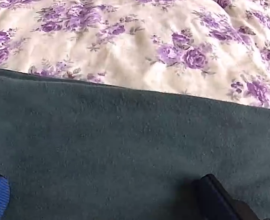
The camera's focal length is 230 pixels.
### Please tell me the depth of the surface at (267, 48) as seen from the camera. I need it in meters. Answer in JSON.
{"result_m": 0.213}

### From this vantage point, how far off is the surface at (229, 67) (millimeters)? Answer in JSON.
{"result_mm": 176}

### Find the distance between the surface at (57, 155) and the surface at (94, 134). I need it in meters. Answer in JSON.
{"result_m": 0.022}

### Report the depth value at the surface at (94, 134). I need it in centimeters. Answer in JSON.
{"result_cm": 11.4}

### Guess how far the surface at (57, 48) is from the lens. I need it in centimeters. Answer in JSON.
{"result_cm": 17.3}

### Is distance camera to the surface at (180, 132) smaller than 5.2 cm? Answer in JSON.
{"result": false}

